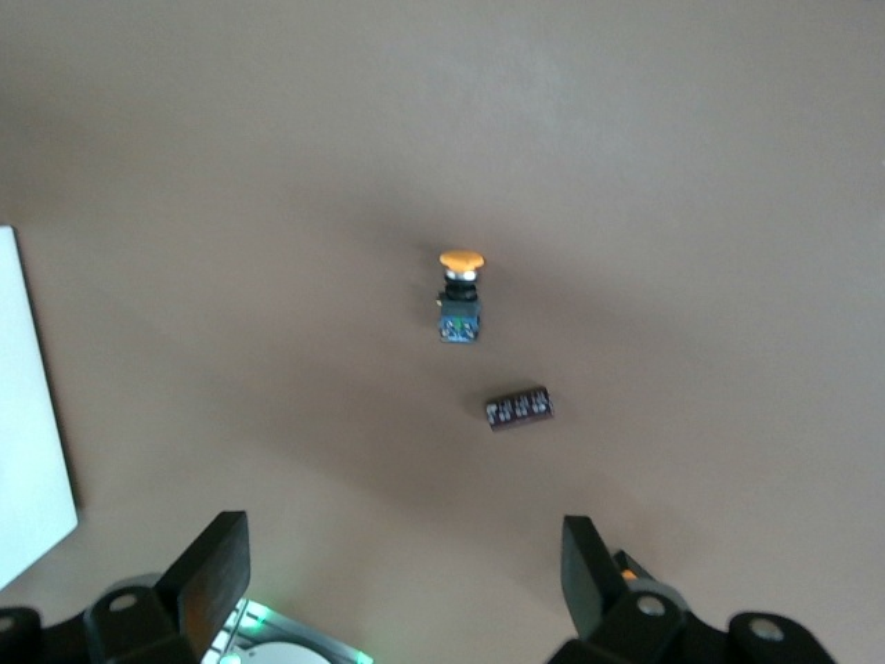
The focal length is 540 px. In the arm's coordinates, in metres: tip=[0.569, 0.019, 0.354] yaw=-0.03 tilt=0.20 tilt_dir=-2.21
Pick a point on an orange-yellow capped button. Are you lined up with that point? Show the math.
Orange-yellow capped button: at (461, 292)
Going straight down, the gripper lands at: (471, 298)
Offset right in the picture ≈ -0.009 m
Offset up in the picture ≈ 0.006 m
Picture right, in the arm's axes = (cos(yaw), sin(yaw)) = (cos(-0.03), sin(-0.03)) = (1.000, -0.030)
Picture up, in the arm's axes = (-sin(yaw), cos(yaw)) = (0.030, 1.000)
Move = offset right × picture right + offset up × picture up = -0.009 × (1.000, -0.030) + 0.006 × (0.030, 1.000) = (-0.009, 0.006) m
New position = tip + move = (0.569, 0.019) + (-0.009, 0.006) = (0.560, 0.025) m
Length of the move = √((-0.009)² + 0.006²) = 0.011 m
Lined up (within 0.02 m)? 0.011 < 0.02, so yes
